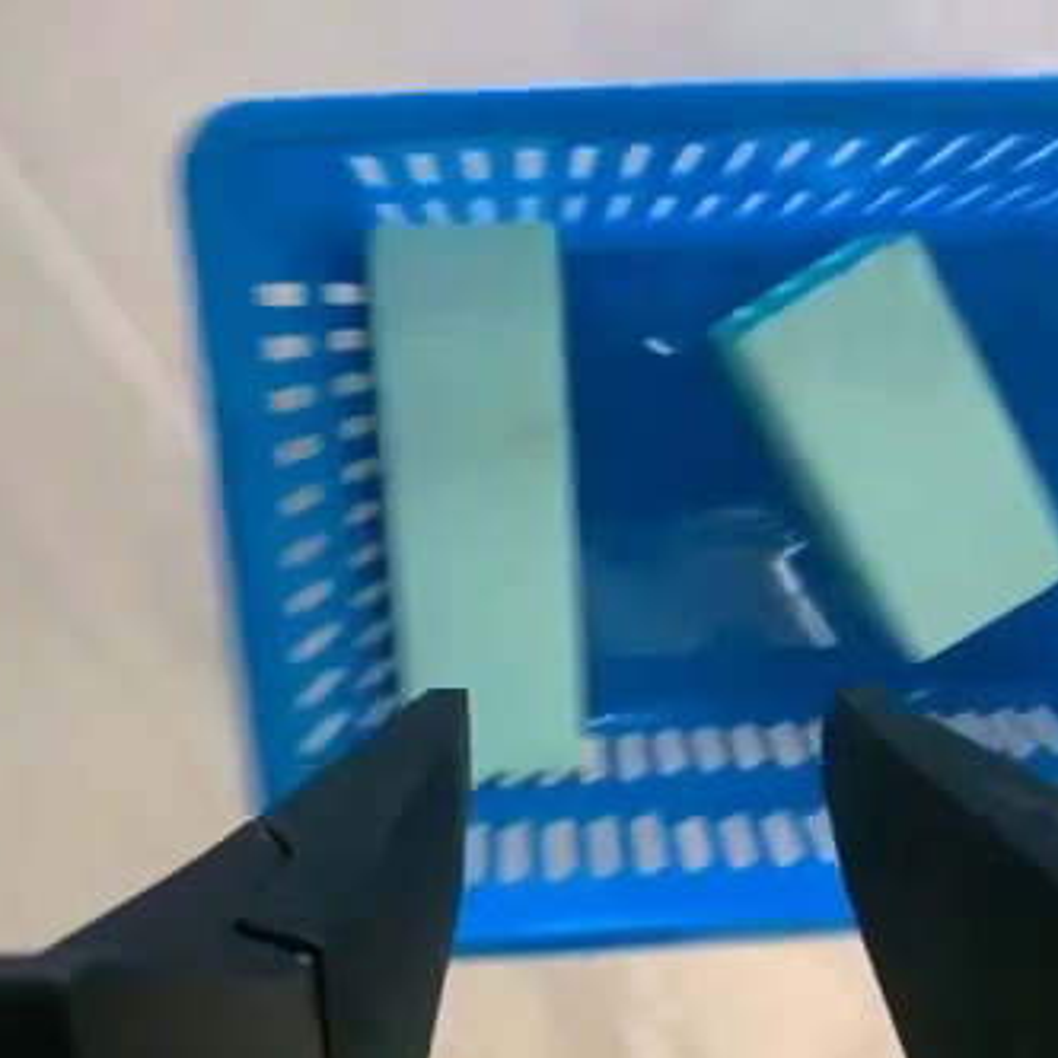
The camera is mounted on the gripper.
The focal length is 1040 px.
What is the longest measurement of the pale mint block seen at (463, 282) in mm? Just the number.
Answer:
86
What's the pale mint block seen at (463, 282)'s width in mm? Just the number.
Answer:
30
